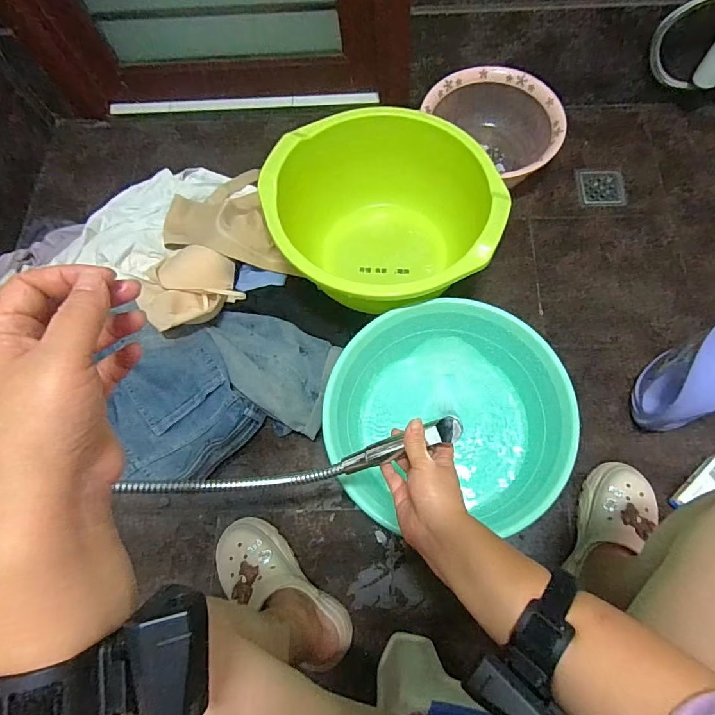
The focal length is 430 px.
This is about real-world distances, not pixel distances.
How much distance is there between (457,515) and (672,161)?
105.4 centimetres

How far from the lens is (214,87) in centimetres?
116.9

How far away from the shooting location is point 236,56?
1.142 metres

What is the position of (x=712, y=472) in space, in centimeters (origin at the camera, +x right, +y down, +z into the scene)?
(60.2, 19.4, 68.8)

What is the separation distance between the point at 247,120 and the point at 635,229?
939 mm

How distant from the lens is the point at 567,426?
2.082ft

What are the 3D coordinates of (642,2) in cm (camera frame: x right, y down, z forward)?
(54.7, -67.6, 80.1)

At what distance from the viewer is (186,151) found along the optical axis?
107.2 centimetres

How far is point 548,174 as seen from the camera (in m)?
0.951

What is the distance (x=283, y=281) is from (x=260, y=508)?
45.1cm

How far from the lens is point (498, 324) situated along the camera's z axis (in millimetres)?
704

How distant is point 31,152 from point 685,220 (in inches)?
57.85

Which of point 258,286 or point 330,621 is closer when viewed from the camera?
point 330,621

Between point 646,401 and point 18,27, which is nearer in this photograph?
point 646,401

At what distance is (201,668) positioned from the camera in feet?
0.739

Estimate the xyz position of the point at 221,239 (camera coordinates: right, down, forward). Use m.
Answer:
(-0.266, -0.234, 0.884)

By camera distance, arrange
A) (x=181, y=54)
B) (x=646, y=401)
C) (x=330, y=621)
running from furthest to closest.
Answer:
(x=181, y=54)
(x=646, y=401)
(x=330, y=621)

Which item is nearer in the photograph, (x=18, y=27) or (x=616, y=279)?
(x=616, y=279)

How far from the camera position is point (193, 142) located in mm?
1083

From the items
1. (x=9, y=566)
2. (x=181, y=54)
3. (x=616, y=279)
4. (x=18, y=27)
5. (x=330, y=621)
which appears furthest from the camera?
(x=181, y=54)

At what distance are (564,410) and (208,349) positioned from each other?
23.97 inches

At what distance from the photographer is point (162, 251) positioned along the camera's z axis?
90.2 cm

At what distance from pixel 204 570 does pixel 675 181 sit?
1251 mm
